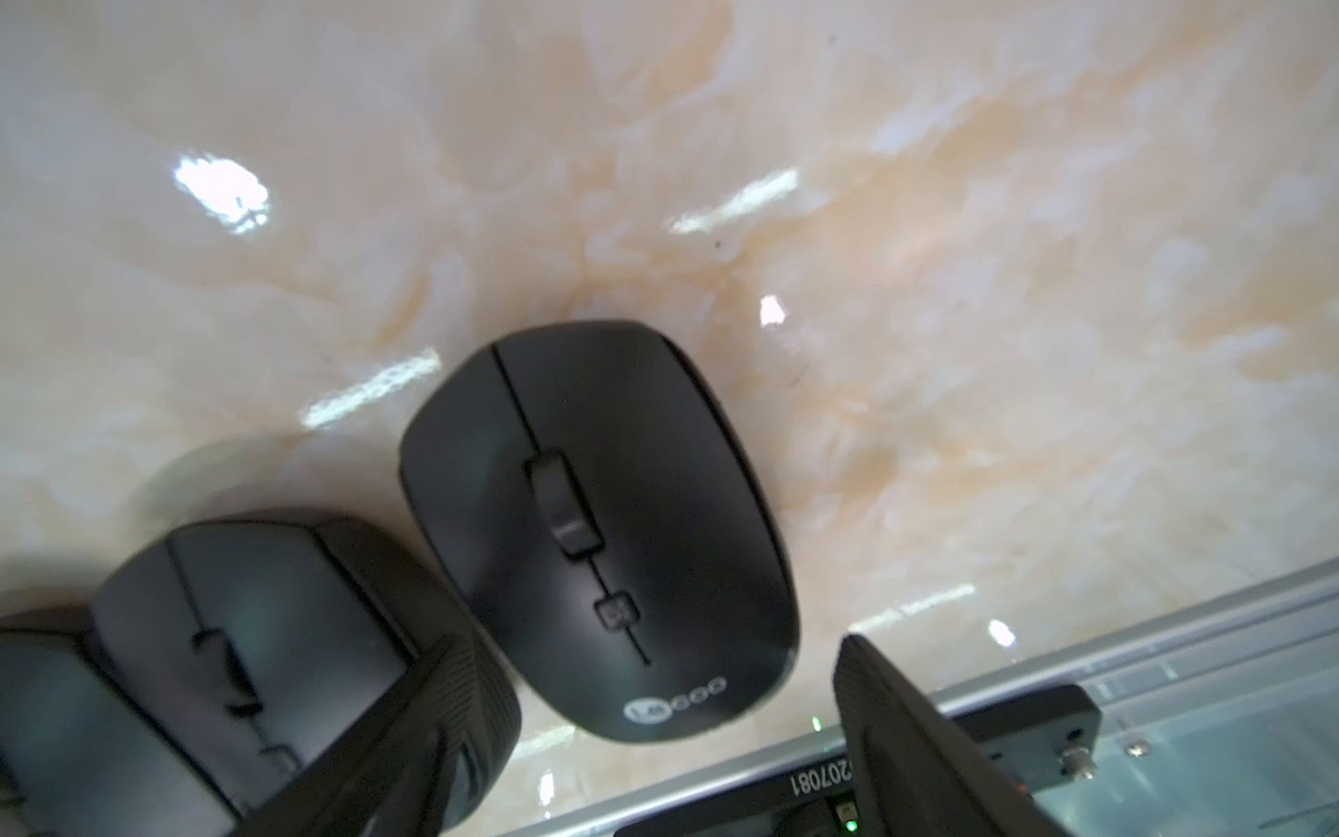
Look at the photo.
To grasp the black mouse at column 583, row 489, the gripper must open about 52 mm.
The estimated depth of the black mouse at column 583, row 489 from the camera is 70 mm.
